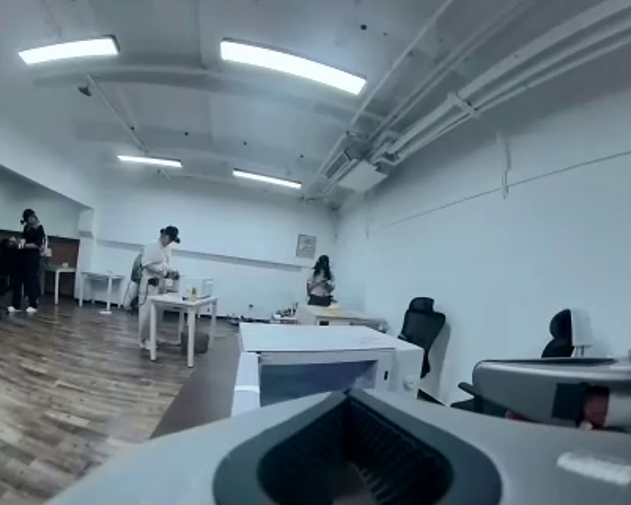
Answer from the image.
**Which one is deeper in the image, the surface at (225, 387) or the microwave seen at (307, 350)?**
The surface at (225, 387).

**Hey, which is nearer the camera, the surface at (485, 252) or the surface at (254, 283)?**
The surface at (485, 252).

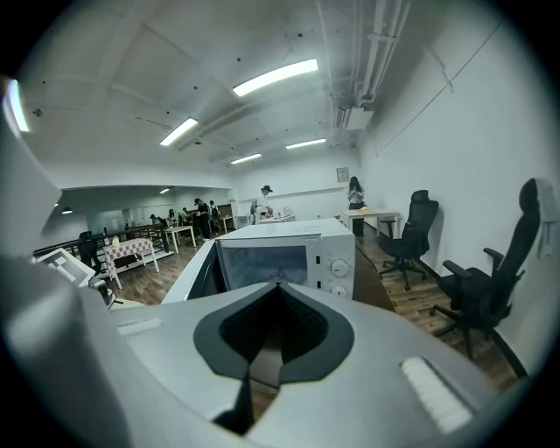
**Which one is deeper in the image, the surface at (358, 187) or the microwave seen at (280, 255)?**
The surface at (358, 187).

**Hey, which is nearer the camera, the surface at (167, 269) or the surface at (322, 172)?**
The surface at (167, 269).

